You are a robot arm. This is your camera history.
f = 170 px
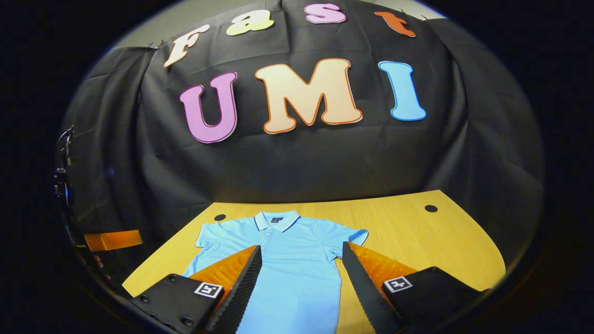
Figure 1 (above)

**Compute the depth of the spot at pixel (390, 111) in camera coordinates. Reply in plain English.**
From the viewpoint of this photo, the spot at pixel (390, 111) is 52.8 centimeters away.

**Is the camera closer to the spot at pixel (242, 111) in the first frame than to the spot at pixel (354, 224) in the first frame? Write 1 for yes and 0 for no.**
0

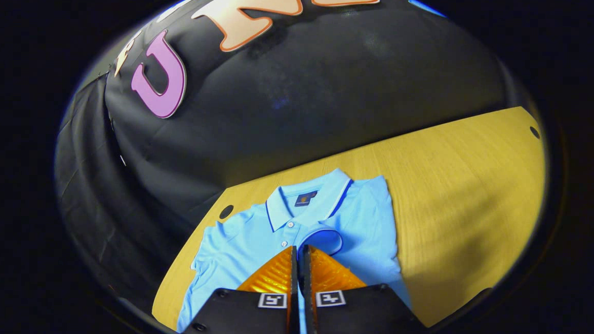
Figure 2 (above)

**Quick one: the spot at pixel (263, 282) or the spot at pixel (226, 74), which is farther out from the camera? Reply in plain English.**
Of the spot at pixel (226, 74) and the spot at pixel (263, 282), the more distant from the viewpoint is the spot at pixel (226, 74).

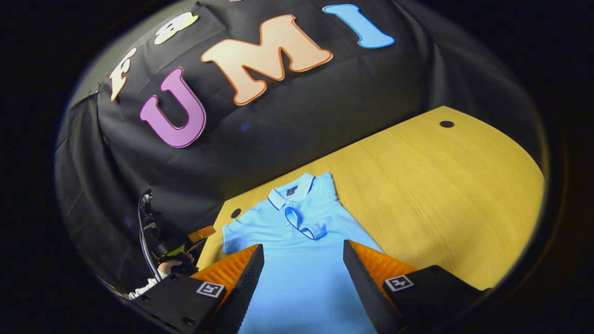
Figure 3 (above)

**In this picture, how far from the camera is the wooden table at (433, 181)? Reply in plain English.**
From the lens, the wooden table at (433, 181) is about 27.0 centimeters away.

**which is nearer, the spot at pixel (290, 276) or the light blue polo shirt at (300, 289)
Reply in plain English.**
Of the light blue polo shirt at (300, 289) and the spot at pixel (290, 276), the one nearer the lens is the light blue polo shirt at (300, 289).

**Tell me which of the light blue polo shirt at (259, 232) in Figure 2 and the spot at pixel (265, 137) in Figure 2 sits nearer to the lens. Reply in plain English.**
From the camera's viewpoint, the closer of the light blue polo shirt at (259, 232) in Figure 2 and the spot at pixel (265, 137) in Figure 2 is the light blue polo shirt at (259, 232) in Figure 2.

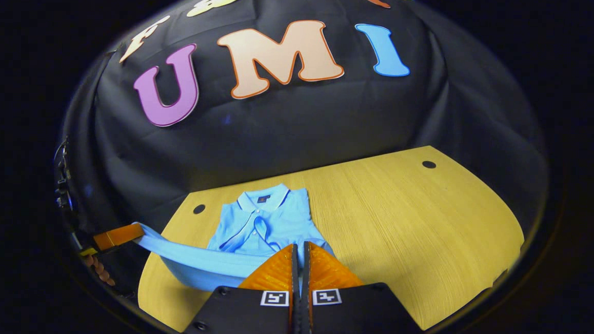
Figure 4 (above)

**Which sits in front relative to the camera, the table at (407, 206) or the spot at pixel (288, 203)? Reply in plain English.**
The table at (407, 206) and the spot at pixel (288, 203) differ in depth, and the closer of them is the table at (407, 206).

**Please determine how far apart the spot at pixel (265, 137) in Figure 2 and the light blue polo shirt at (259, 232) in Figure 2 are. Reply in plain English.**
In the real scene, the spot at pixel (265, 137) in Figure 2 and the light blue polo shirt at (259, 232) in Figure 2 are separated by 23.0 centimeters, point to point.

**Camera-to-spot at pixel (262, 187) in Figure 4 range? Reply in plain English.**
From the lens, the spot at pixel (262, 187) in Figure 4 is about 56.4 centimeters away.

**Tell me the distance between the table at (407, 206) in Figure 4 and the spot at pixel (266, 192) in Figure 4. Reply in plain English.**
In the real scene, the table at (407, 206) in Figure 4 and the spot at pixel (266, 192) in Figure 4 are separated by 41.6 centimeters, point to point.

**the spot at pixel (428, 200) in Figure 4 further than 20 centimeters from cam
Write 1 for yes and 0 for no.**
1

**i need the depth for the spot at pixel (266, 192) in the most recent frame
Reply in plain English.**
The scene depth at the spot at pixel (266, 192) in the most recent frame is 52.2 centimeters.

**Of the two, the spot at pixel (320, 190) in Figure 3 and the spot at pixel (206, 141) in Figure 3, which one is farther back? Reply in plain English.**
Of the pair the spot at pixel (320, 190) in Figure 3 and the spot at pixel (206, 141) in Figure 3, the one farther out is the spot at pixel (206, 141) in Figure 3.

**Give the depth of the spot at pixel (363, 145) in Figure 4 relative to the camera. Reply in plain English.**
Judging by eye, the spot at pixel (363, 145) in Figure 4 is 57.4 centimeters from the camera.

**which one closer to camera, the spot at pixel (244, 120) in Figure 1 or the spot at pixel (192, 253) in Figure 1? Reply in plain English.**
From the camera's viewpoint, the closer of the spot at pixel (244, 120) in Figure 1 and the spot at pixel (192, 253) in Figure 1 is the spot at pixel (192, 253) in Figure 1.

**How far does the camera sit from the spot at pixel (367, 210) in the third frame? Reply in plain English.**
The distance between the lens and the spot at pixel (367, 210) in the third frame is 31.5 centimeters.

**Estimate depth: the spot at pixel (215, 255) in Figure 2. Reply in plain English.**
In camera coordinates, the spot at pixel (215, 255) in Figure 2 has a depth of 26.2 centimeters.

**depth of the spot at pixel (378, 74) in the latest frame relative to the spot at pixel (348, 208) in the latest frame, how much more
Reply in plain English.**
The range offset of the spot at pixel (378, 74) in the latest frame beyond the spot at pixel (348, 208) in the latest frame is 6.8 centimeters.

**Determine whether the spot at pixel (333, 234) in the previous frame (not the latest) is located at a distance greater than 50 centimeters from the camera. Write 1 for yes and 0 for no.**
0

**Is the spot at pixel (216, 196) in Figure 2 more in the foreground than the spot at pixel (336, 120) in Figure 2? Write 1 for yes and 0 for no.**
0

